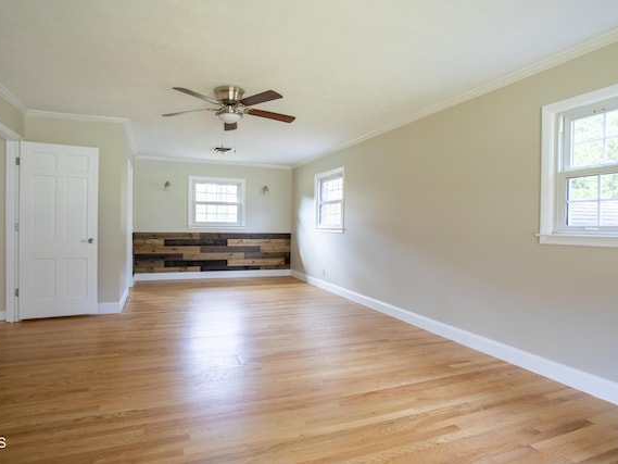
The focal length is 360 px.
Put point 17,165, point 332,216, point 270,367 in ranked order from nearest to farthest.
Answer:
point 270,367
point 17,165
point 332,216

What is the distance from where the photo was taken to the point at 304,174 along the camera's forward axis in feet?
23.8

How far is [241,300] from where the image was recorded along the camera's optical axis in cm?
526

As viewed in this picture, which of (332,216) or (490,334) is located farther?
(332,216)

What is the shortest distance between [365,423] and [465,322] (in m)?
1.86

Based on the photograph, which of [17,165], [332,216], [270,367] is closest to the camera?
[270,367]

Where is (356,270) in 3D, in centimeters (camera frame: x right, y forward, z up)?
(71, 537, -57)

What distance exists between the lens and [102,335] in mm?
3546

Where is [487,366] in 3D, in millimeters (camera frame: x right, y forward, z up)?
(1467, 2986, -1112)

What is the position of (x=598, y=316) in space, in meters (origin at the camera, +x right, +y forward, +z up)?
(1.99, 2.51, -0.58)

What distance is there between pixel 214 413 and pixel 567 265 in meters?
2.67

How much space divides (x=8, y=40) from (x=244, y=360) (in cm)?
297

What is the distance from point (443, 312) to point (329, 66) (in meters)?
2.66

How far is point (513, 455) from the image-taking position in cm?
185

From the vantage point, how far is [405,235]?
4.34 m

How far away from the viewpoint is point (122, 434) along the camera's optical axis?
6.19 ft

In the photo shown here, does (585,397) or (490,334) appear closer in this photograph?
(585,397)

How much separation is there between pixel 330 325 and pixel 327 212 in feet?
9.04

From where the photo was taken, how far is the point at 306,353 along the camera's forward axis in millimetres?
3179

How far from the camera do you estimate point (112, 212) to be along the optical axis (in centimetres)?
437

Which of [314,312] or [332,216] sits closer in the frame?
[314,312]

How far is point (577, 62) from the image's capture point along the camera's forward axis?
2642mm

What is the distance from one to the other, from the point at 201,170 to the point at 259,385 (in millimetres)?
5638
